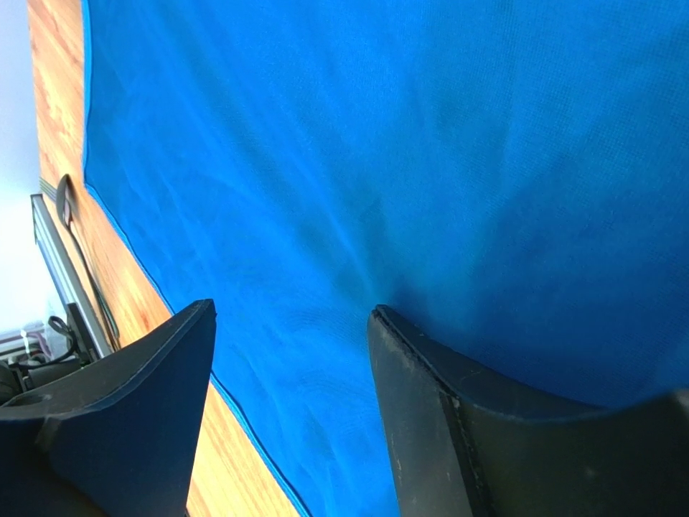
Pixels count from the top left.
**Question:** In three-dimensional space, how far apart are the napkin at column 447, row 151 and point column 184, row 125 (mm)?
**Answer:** about 161 mm

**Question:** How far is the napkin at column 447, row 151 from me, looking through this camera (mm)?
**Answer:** about 125 mm

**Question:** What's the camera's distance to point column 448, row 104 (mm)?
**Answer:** about 122 mm

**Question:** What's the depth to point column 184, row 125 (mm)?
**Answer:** about 234 mm

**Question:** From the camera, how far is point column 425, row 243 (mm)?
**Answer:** about 137 mm

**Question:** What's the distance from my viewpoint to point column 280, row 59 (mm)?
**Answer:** about 165 mm

